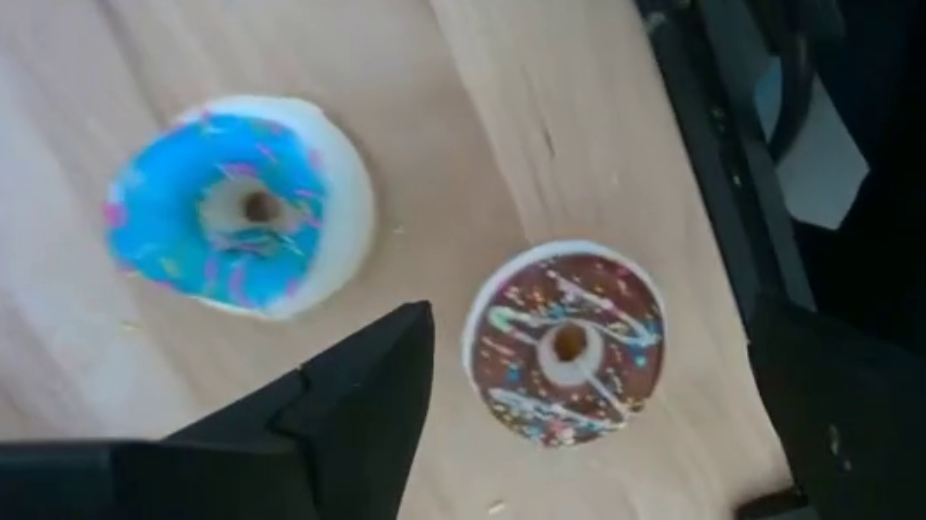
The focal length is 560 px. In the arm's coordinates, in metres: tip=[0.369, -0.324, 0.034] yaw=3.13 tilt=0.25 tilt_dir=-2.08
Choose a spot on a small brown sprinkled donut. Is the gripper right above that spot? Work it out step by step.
Small brown sprinkled donut: at (566, 349)
Spot straight below the gripper: (573, 292)
Gap right in the image ≈ -0.002 m
Gap up in the image ≈ -0.014 m
Image right, in the arm's axes = (cos(yaw), sin(yaw)) = (cos(3.13), sin(3.13)) = (-1.000, 0.012)
Image up, in the arm's axes = (-sin(yaw), cos(yaw)) = (-0.012, -1.000)
Move = gap right × image right + gap up × image up = -0.002 × (-1.000, 0.012) + (-0.014) × (-0.012, -1.000) = (0.002, 0.014) m
Target = tip + move = (0.369, -0.324) + (0.002, 0.014) = (0.371, -0.310) m
Distance to move = √(0.002² + 0.014²) = 0.014 m
Lined up (within 0.02 m)? 0.014 < 0.02, so yes
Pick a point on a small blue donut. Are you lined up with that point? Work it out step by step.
Small blue donut: at (238, 208)
Spot straight below the gripper: (573, 292)
Gap right in the image ≈ -0.073 m
Gap up in the image ≈ 0.018 m
Image right, in the arm's axes = (cos(yaw), sin(yaw)) = (cos(3.13), sin(3.13)) = (-1.000, 0.012)
Image up, in the arm's axes = (-sin(yaw), cos(yaw)) = (-0.012, -1.000)
Move = gap right × image right + gap up × image up = -0.073 × (-1.000, 0.012) + 0.018 × (-0.012, -1.000) = (0.073, -0.019) m
Target = tip + move = (0.369, -0.324) + (0.073, -0.019) = (0.442, -0.343) m
Distance to move = √(0.073² + (-0.019)²) = 0.075 m
Lined up (within 0.02 m)? 0.075 ≥ 0.02, so no
